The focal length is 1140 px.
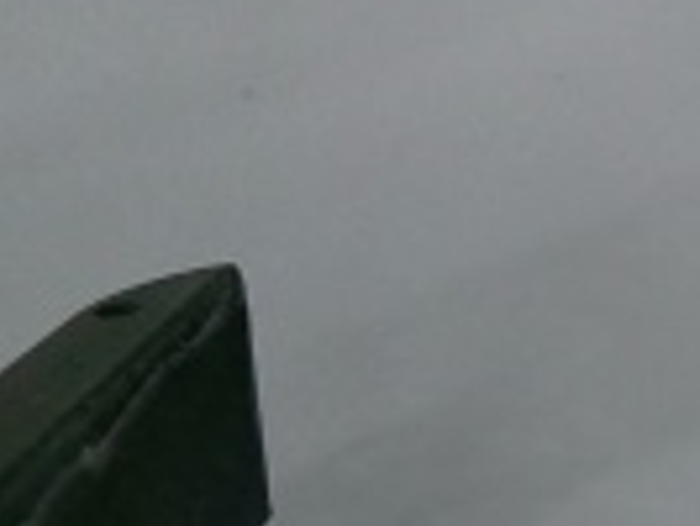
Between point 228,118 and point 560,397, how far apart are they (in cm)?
5.5

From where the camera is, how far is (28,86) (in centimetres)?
15.5

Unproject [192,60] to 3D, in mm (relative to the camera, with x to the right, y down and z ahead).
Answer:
(-19, -26, 156)

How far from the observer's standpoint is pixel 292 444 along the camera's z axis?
0.458 ft

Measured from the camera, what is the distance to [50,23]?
15.8 cm

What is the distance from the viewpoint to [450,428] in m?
0.139

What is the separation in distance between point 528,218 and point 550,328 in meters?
0.015

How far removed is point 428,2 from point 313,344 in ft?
0.163

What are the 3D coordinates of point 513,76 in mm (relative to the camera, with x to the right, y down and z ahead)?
(22, -25, 153)

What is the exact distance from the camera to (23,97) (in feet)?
0.509

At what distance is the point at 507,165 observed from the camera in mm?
149

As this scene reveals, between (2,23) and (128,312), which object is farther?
(2,23)

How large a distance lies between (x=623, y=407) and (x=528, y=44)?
5.1cm

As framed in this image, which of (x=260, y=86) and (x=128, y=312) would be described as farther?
(x=260, y=86)

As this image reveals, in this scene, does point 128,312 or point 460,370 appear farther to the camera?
point 460,370

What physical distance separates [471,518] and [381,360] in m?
0.022

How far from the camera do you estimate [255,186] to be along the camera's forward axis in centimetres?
15.0

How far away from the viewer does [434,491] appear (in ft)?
0.450

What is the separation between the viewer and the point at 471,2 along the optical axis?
15.7cm

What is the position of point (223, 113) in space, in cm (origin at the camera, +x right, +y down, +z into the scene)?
(-1.5, -1.9, 15.3)
